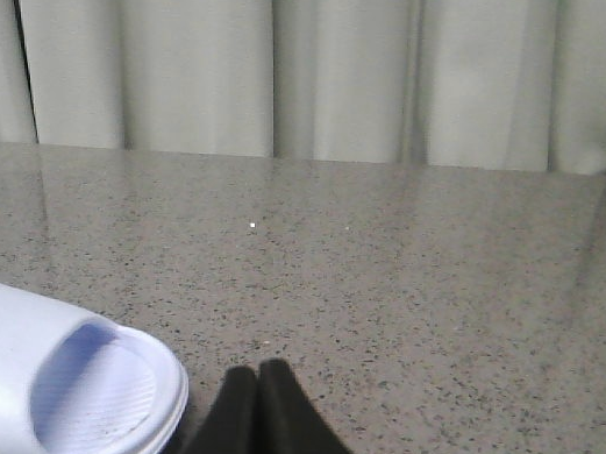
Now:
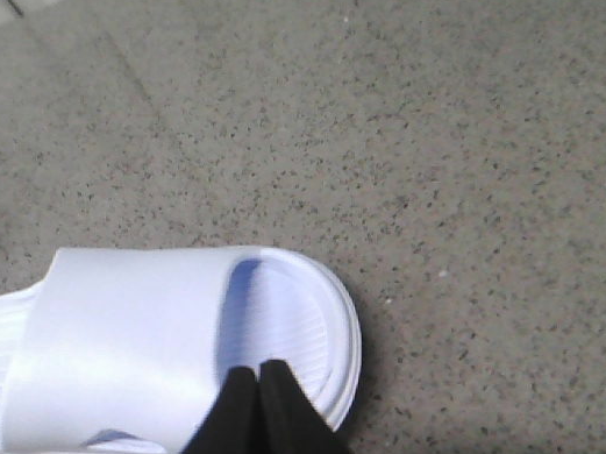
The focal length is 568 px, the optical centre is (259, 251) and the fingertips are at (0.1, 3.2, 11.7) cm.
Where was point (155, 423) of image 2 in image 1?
out of view
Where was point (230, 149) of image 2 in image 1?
[120, 272]
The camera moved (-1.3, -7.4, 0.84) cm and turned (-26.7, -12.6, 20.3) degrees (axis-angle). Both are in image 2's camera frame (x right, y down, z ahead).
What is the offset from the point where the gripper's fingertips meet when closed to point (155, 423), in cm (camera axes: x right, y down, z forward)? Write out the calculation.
Same point in image 1: out of view, so can't triangulate
Estimated depth: about 19.8 cm
Right of the camera = (x - centre x) * depth / focal length = (155 - 259) * 19.8 / 568 = -3.6 cm
Down from the camera = (y - centre y) * depth / focal length = (423 - 251) * 19.8 / 568 = 6.0 cm
Offset = (right, down, depth) - fingertips = (-3.6, 6.0, 19.8) - (0.1, 3.2, 11.7) = (-3.7, 2.8, 8.1) cm
Between the fingers? no
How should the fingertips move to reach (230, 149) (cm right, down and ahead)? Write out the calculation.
Same point in image 1: (120, 272)
Lens distortion: small
Corrected for the turn = (120, 272) rotated by (26.7, 12.6, -20.3) degrees = (209, 29)
Parallax in y = 29 - 149 = -120 px
Pixels from centre = 29 - 251 = -222 px
Depth = (focal length * move down - pixels from centre * move ahead) / parallax = (568 * (-7.4) - (-222) * 0.84) / (-120) = (-4203.2 - (-186.48)) / (-120) = -4016.72 / (-120) = 33.5 cm
Right of the camera = (x - centre x) * depth / focal length = (230 - 259) * 33.5 / 568 = -1.7 cm
Down from the camera = (y - centre y) * depth / focal length = (149 - 251) * 33.5 / 568 = -6.0 cm
Offset = (right, down, depth) - fingertips = (-1.7, -6.0, 33.5) - (0.1, 3.2, 11.7) = (-1.8, -9.2, 21.8) cm
Between the fingers? no
